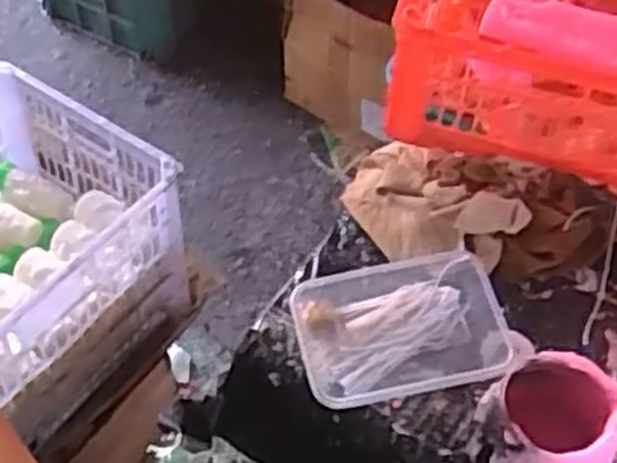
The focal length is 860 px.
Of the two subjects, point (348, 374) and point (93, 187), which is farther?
point (93, 187)

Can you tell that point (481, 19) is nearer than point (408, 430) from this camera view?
No

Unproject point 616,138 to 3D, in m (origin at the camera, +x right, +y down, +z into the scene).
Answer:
(0.248, -0.076, 0.723)

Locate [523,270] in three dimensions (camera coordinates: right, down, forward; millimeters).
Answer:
(184, 34, 759)

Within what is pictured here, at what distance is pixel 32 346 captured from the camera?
83.3 cm

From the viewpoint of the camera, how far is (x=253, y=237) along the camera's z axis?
153.3 centimetres

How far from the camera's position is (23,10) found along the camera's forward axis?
5.788ft

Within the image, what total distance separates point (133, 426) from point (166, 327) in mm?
180

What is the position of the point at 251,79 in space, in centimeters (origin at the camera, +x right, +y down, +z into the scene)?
(-11.2, -29.4, 165.2)

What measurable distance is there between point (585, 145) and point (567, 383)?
21.3cm

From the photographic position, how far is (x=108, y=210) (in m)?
0.969

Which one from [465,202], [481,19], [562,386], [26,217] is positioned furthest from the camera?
[26,217]

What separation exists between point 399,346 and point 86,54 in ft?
4.017

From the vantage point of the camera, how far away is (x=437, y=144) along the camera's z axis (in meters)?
0.781

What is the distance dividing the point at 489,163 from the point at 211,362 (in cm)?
77.6

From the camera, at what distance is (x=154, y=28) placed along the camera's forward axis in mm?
1603

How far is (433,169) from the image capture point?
793mm

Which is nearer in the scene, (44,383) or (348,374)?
(348,374)

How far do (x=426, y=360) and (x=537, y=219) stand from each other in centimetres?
16.2

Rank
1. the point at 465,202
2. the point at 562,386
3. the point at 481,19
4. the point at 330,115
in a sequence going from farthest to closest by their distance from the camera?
the point at 330,115 > the point at 481,19 > the point at 465,202 > the point at 562,386

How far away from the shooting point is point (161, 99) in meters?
1.645

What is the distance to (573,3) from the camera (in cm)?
84.5

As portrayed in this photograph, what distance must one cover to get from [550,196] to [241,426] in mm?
353
